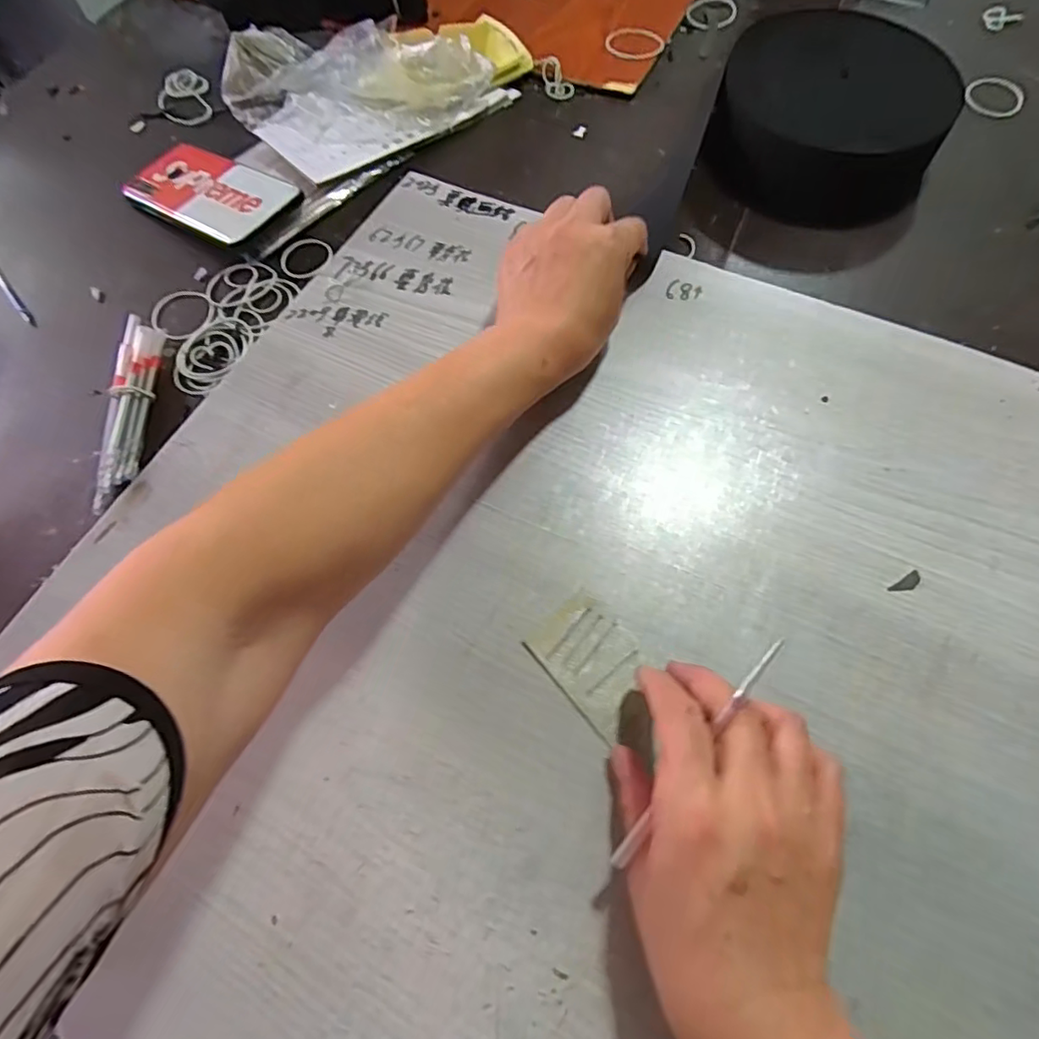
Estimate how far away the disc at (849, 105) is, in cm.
46.8
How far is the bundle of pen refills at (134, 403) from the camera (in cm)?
39.9
